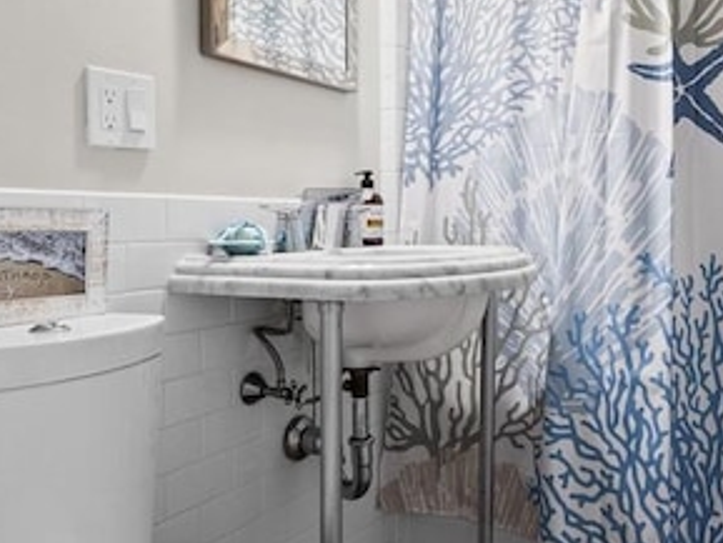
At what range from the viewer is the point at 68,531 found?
96cm

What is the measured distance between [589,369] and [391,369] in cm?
50

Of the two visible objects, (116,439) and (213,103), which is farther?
(213,103)

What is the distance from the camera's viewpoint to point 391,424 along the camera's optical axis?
1.93 metres

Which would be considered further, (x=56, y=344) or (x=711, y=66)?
(x=711, y=66)

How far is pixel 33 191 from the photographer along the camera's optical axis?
3.67 ft

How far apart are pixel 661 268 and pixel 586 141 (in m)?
0.32

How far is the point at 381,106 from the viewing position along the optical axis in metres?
1.90

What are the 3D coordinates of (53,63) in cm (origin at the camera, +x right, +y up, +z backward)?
(-44, 30, -115)

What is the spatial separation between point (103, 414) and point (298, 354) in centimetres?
65

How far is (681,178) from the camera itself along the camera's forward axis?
1.59 meters

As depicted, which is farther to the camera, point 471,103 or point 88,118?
point 471,103

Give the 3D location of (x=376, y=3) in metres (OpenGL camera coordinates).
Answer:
(0.04, 0.66, -1.86)

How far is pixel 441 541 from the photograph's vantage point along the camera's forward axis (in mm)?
1953

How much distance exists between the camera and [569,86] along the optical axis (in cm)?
166

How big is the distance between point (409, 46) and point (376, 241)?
562mm

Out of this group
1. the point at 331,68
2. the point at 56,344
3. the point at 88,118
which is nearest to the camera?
the point at 56,344

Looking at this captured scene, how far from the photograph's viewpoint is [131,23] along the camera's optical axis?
4.11ft

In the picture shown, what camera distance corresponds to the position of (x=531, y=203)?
1.72 meters

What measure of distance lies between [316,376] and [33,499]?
0.76m

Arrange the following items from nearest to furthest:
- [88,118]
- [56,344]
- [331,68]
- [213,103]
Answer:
[56,344], [88,118], [213,103], [331,68]

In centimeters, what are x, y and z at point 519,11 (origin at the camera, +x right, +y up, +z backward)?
(37, 61, -173)

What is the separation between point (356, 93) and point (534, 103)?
0.42m
